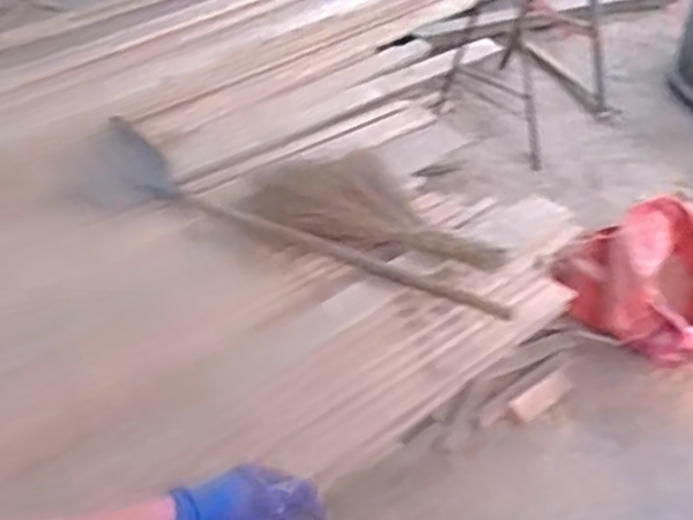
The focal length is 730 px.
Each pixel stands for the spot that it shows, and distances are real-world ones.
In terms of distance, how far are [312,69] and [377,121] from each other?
369 millimetres

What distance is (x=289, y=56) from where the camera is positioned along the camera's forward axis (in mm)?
2679

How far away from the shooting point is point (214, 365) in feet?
5.312

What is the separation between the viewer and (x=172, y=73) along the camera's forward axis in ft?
8.565

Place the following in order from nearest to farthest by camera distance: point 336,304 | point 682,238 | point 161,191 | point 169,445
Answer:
point 169,445, point 336,304, point 682,238, point 161,191

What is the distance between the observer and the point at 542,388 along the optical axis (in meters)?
1.726

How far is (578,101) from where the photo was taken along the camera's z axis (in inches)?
104.23

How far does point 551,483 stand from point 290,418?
59.6 centimetres

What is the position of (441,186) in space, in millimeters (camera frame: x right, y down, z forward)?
(304, -234, 2332)

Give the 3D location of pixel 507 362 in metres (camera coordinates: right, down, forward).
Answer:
(0.384, 0.244, 1.742)

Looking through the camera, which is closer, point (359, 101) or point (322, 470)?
point (322, 470)

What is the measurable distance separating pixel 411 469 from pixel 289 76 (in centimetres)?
156.2

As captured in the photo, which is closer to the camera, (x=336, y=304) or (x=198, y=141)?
(x=336, y=304)

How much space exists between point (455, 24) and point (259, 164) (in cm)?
94.7

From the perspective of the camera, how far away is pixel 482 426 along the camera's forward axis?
1659 mm

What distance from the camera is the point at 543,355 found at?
176.5 centimetres

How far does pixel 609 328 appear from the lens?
172.2 centimetres

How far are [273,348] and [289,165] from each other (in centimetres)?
86.9

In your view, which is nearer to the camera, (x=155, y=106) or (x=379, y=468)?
(x=379, y=468)

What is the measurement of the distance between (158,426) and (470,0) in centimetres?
206.1

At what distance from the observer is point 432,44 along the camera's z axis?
106.09 inches

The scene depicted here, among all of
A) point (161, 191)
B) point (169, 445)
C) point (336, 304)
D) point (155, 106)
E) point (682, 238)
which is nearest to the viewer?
point (169, 445)

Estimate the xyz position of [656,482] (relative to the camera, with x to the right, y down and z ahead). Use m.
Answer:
(0.672, 0.482, 1.587)
